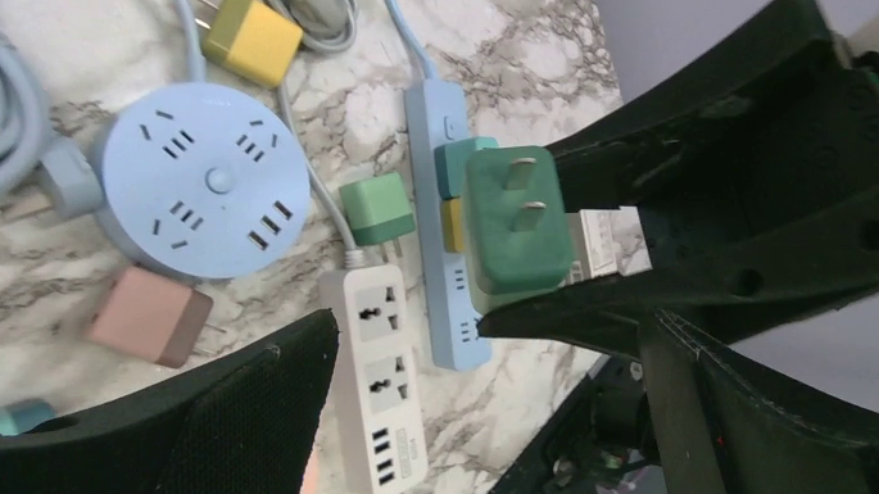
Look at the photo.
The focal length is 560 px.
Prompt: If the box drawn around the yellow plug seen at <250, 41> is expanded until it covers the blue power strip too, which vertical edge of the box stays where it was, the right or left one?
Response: left

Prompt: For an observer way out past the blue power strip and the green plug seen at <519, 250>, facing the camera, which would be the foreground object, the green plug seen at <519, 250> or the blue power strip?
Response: the blue power strip

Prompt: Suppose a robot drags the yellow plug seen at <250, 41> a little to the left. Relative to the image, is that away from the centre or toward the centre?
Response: away from the centre

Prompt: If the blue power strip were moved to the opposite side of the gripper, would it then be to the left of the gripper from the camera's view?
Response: no

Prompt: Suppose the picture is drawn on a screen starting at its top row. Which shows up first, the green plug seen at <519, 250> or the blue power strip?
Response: the blue power strip

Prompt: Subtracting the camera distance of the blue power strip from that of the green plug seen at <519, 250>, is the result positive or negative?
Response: negative

